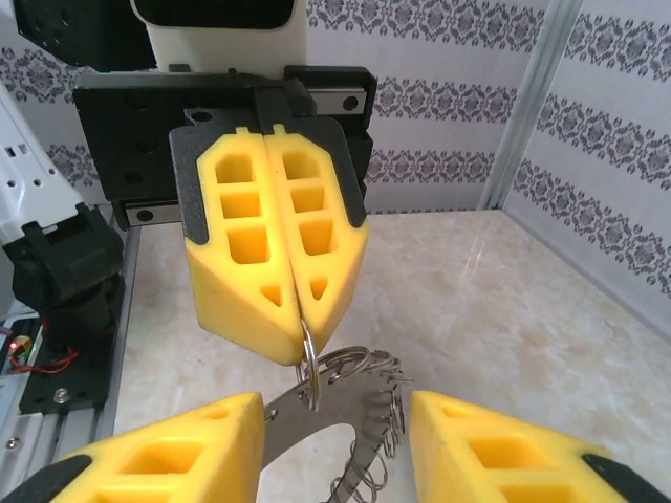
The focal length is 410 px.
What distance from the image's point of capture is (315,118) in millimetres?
129

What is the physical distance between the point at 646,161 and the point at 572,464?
0.75 metres

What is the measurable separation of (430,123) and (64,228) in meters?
0.65

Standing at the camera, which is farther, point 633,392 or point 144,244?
point 144,244

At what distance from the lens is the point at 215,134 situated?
11.9 centimetres

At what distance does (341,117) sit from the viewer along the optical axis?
161mm

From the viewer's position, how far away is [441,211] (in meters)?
0.93

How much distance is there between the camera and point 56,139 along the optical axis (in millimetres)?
615

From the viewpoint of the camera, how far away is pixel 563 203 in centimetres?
78.4

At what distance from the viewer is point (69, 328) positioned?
408mm

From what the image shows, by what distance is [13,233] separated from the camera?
344 mm

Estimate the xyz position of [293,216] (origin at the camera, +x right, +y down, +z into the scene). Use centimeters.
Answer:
(-1.2, -1.1, 11.2)

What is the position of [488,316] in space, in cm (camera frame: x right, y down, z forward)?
(21.3, 8.5, 57.6)

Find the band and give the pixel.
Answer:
[351, 407]

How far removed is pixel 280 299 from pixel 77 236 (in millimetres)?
353

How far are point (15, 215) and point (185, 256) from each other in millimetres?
268

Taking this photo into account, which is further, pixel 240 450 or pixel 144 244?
pixel 144 244

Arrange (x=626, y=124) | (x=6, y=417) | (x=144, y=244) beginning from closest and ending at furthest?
(x=6, y=417), (x=144, y=244), (x=626, y=124)
